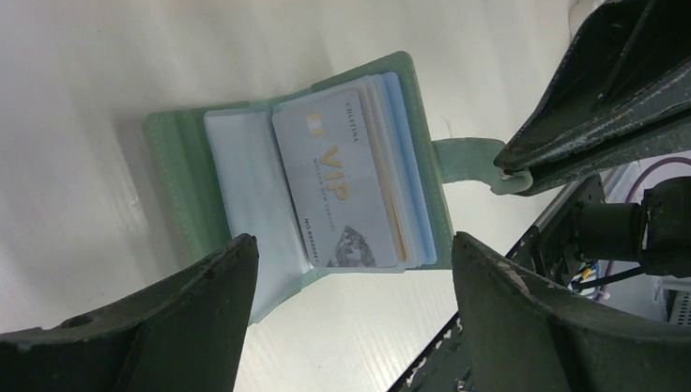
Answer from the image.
Input: how far away is the spot at pixel x=643, y=26 from the camera in this shot
Use a full sentence.
Output: By my estimate, the spot at pixel x=643, y=26 is 0.137 m from the camera.
Input: how far away is the VIP card at x=341, y=185 from the camera in this shot
Use a full sentence.
Output: By my estimate, the VIP card at x=341, y=185 is 0.198 m from the camera.
Input: how far away is the spot at pixel x=608, y=196 from the camera in this shot
Use a full sentence.
Output: By my estimate, the spot at pixel x=608, y=196 is 0.537 m from the camera.
Input: how far away is the spot at pixel x=242, y=245 from the camera in this shot
Use a full sentence.
Output: By my estimate, the spot at pixel x=242, y=245 is 0.129 m from the camera.
Input: how far away is the spot at pixel x=284, y=379 from the camera in this shot
Use a full sentence.
Output: By my estimate, the spot at pixel x=284, y=379 is 0.217 m from the camera.
Input: how far away is the spot at pixel x=569, y=195 from the camera in this shot
Use a full sentence.
Output: By my estimate, the spot at pixel x=569, y=195 is 0.459 m from the camera.
Input: How distant is the spot at pixel x=242, y=245 from the VIP card at x=341, y=185? Use a full sentence.
Output: The distance separating the VIP card at x=341, y=185 and the spot at pixel x=242, y=245 is roughly 0.078 m.
Input: Straight-line distance, the spot at pixel x=675, y=33 to the spot at pixel x=284, y=379? Use a full sentence.
Output: The distance of the spot at pixel x=675, y=33 from the spot at pixel x=284, y=379 is about 0.229 m.
